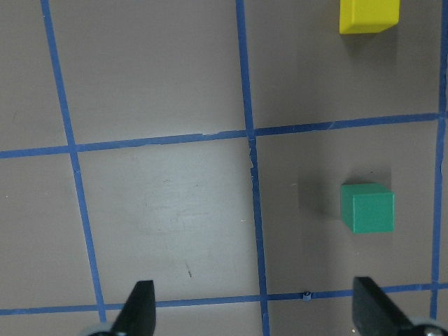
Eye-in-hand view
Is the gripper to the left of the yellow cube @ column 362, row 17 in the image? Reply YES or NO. YES
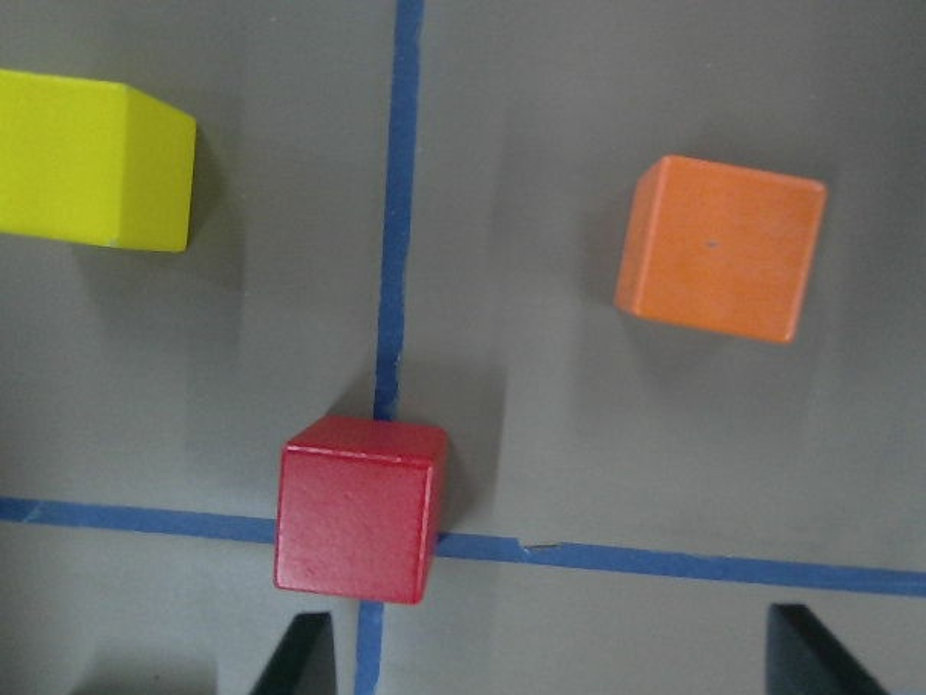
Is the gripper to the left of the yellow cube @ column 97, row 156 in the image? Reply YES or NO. NO
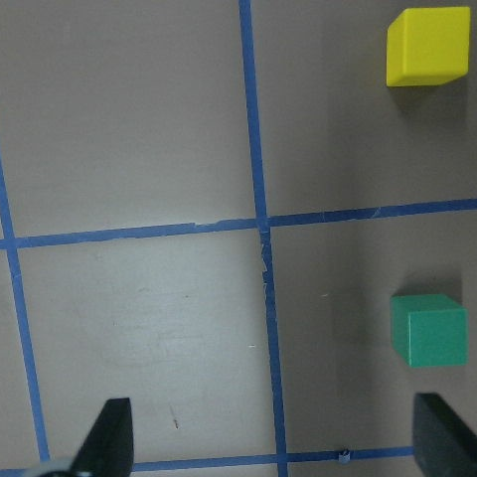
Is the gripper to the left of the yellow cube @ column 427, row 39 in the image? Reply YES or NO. YES
